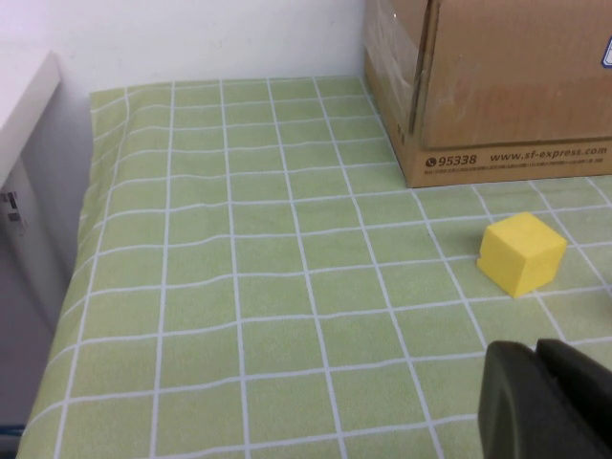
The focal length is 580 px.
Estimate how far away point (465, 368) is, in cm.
33.8
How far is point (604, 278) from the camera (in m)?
0.395
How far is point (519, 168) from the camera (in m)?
0.468
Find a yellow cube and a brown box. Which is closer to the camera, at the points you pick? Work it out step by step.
Yellow cube: pixel (521, 249), depth ~ 36.4 cm
Brown box: pixel (491, 90), depth ~ 41.0 cm
Compare the depths: 36.4 < 41.0
Closer to the camera: yellow cube
